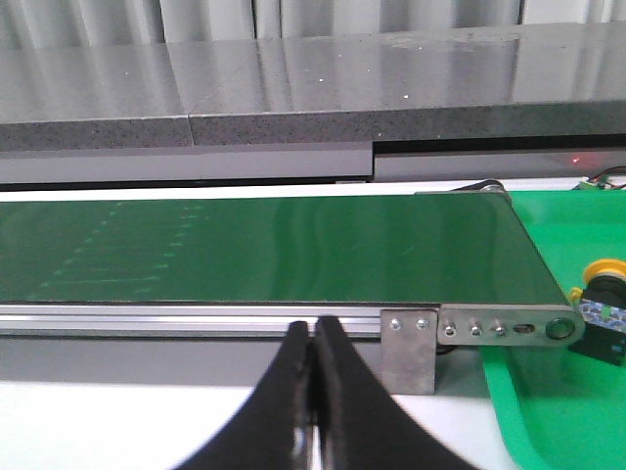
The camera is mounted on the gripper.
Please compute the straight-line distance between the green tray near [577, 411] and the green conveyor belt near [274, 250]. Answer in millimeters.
218 mm.
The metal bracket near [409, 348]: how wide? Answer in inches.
1.3 in.
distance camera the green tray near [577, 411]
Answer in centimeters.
28.8 cm.
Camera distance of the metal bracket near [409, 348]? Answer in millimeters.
296 mm.
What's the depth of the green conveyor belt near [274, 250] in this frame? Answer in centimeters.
35.3 cm.
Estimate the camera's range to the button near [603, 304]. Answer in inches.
13.1 in.
